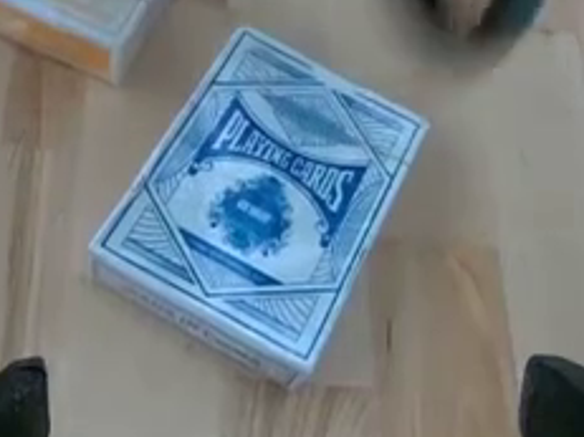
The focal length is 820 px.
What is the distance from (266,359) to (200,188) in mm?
50

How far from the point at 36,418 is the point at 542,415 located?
2.45 inches

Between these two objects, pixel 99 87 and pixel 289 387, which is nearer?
pixel 289 387

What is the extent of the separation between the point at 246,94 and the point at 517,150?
9.8cm

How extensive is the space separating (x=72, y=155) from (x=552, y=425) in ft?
0.567

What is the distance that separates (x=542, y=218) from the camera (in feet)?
0.889

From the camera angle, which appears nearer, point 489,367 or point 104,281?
point 104,281

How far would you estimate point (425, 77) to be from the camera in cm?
28.7

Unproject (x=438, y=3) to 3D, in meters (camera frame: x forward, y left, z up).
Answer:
(0.305, -0.052, 0.077)

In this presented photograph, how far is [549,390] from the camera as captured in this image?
0.101m

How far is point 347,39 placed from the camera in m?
0.285

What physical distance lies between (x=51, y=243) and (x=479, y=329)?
0.126 metres

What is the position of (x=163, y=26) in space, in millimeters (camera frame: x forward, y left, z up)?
(268, 43, 63)

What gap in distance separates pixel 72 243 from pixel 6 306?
1.01 inches

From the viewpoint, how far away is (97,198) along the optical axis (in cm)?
23.3

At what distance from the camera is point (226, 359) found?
8.69 inches

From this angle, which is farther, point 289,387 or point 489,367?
point 489,367

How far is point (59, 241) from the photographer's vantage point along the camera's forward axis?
0.224 m

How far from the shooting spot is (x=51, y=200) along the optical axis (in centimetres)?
22.9

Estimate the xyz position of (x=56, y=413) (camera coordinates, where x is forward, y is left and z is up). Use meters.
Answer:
(0.202, 0.060, -0.050)

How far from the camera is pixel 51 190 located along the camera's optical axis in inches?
9.07
